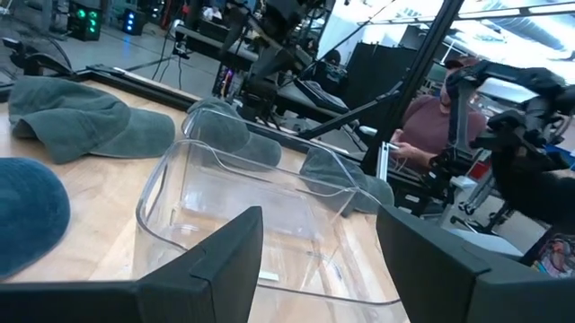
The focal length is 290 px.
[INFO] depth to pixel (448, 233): 7.7 centimeters
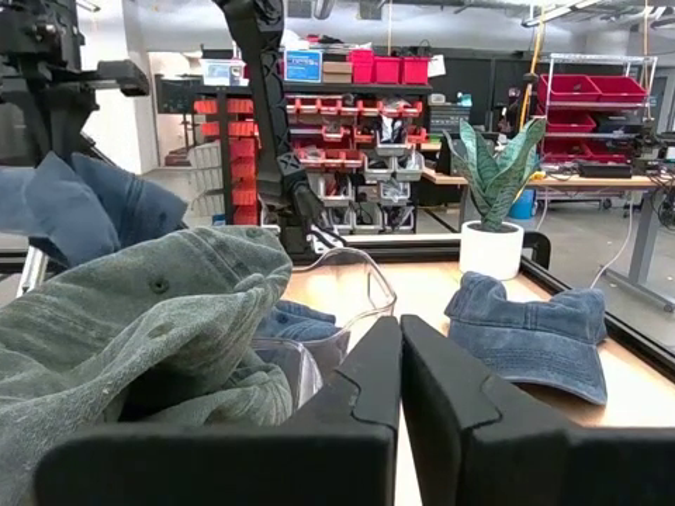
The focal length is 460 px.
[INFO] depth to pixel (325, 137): 230.6 centimeters
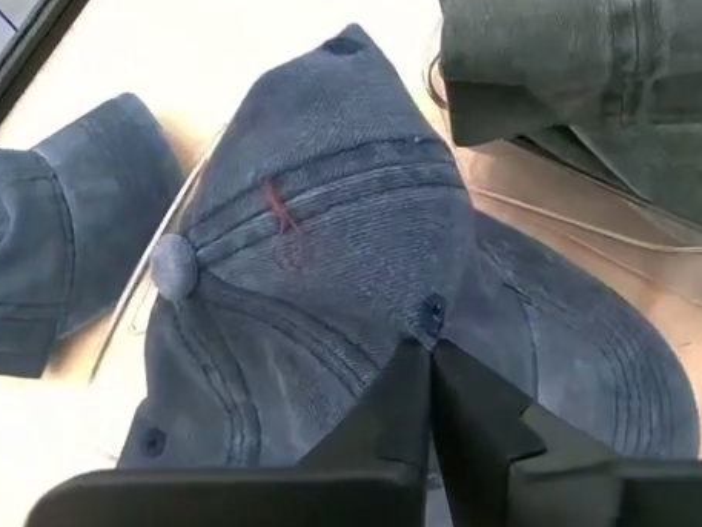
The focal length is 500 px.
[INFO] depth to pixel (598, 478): 3.6 centimeters
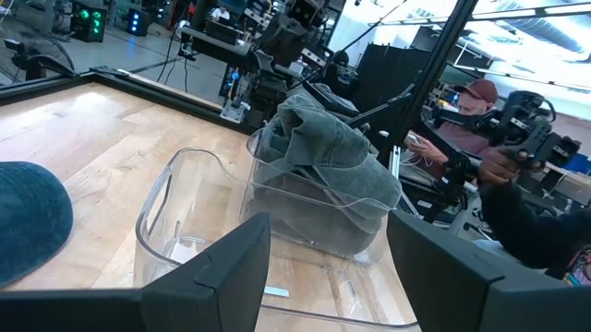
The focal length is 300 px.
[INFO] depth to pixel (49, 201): 27.2 centimeters
